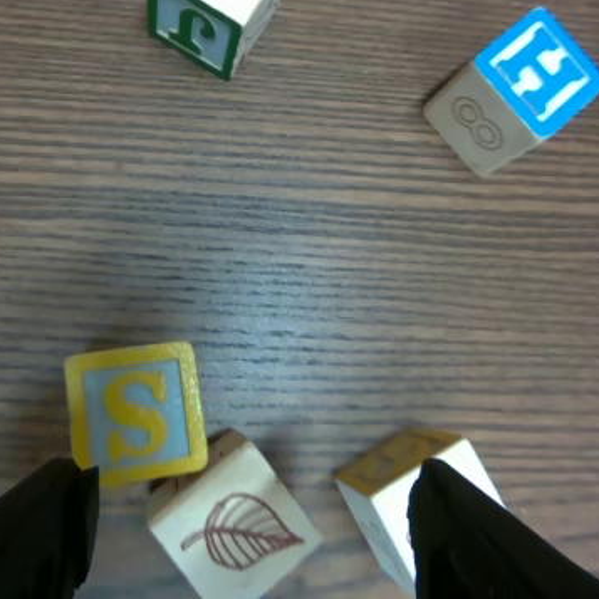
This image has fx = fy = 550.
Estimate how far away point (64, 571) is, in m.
0.088
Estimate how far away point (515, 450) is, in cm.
16.8
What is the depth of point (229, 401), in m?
0.158
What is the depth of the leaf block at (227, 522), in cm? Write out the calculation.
Actual span ≈ 3.0 cm
Edges: (175, 563), (281, 481)
Span in the image = √((281 − 175)² + (563 − 481)²) = 134 px
Depth = focal length × actual span ÷ span in the image = 550 × 3.0 ÷ 134 = 12.3 cm
